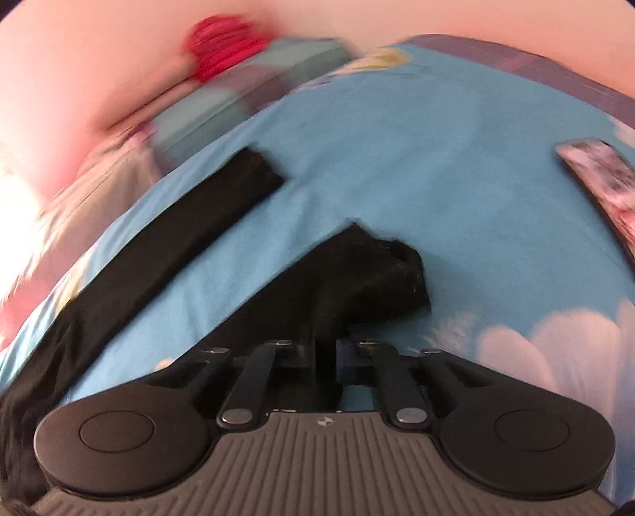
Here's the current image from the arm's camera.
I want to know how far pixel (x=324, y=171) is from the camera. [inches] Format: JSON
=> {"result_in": 8.8}
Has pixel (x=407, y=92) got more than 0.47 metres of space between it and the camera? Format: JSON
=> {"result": false}
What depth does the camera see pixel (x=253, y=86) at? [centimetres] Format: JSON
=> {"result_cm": 68.8}
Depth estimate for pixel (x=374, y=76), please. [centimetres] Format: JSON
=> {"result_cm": 31.3}
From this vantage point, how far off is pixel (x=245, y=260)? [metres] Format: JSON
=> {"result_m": 0.195}
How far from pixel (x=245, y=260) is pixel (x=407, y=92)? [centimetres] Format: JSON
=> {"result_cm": 22.7}
